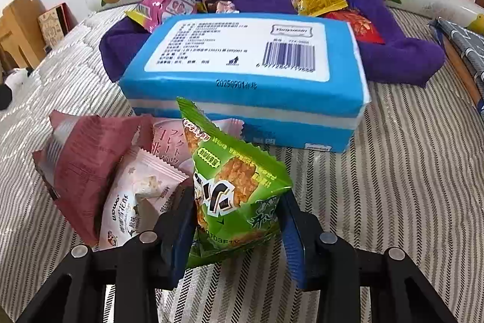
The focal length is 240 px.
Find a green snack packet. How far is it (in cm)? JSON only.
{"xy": [234, 185], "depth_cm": 8.5}
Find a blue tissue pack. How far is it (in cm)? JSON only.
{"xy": [253, 71], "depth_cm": 12.4}
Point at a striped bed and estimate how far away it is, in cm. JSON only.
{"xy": [404, 178], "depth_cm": 13.6}
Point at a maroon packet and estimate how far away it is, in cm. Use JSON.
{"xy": [82, 171], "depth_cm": 11.3}
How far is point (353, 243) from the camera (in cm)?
11.6
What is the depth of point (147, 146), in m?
0.14
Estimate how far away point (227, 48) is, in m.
0.14
